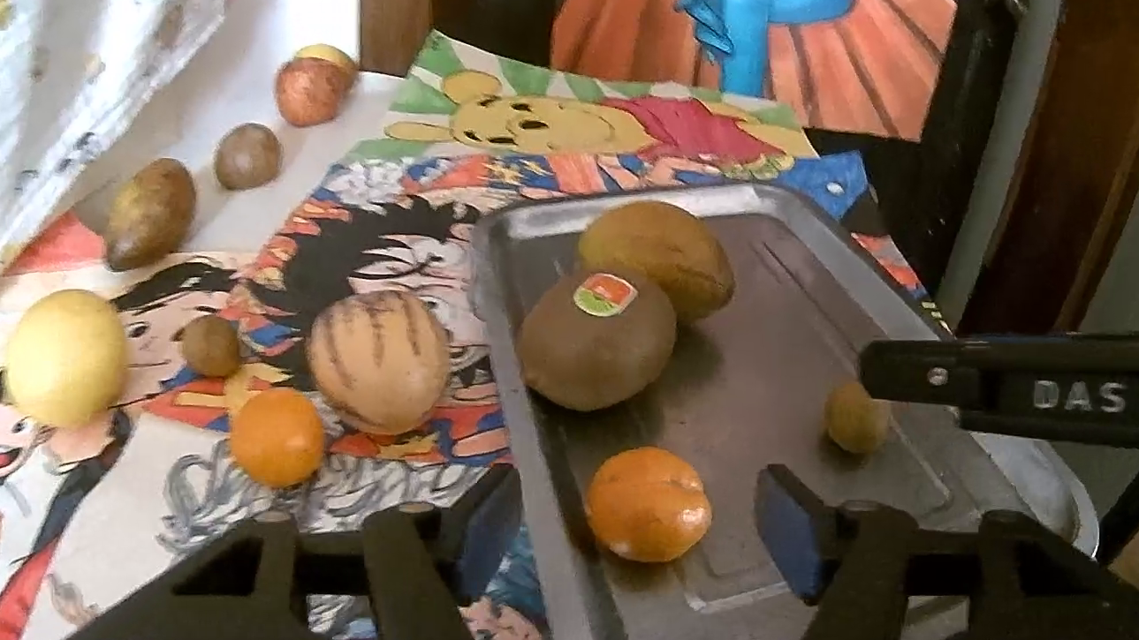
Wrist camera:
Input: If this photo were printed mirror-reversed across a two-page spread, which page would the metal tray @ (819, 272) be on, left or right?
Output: left
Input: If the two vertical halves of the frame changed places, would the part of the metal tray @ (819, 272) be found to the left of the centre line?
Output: yes
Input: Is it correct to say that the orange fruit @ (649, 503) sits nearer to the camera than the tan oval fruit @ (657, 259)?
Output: yes
